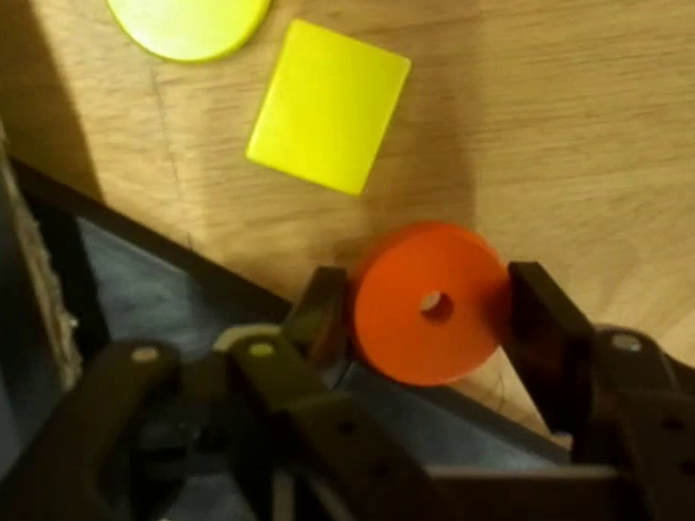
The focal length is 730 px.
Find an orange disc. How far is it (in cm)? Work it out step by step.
Location: (392, 318)
Opposite edges: (431, 221), (431, 385)
Span in pixels = 385 − 221 = 164 px
Real span ≈ 3.6 cm
Depth = focal length × real span / span in pixels = 730 × 3.6 / 164 = 16.0 cm
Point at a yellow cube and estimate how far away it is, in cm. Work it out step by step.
Location: (329, 107)
Opposite edges: (301, 178), (352, 38)
Span in pixels = √((352 − 301)² + (178 − 38)²) = 149 px
Real span ≈ 3.2 cm
Depth = focal length × real span / span in pixels = 730 × 3.2 / 149 = 15.7 cm
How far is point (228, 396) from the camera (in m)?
0.12
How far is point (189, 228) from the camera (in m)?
0.18
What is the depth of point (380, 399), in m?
0.18
